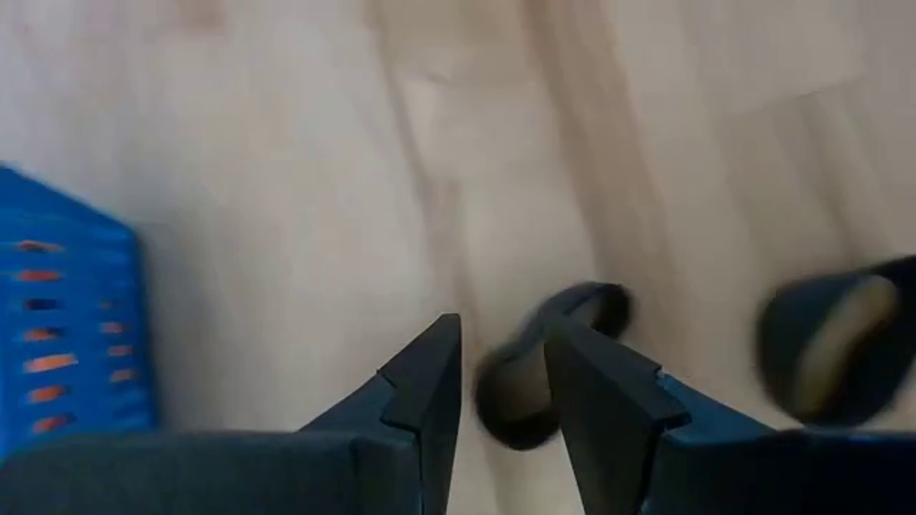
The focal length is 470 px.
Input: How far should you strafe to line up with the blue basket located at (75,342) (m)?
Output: 0.108 left
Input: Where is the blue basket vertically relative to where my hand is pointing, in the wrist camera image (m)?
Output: 0.003 down
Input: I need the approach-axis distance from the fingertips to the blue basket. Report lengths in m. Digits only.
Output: 0.005
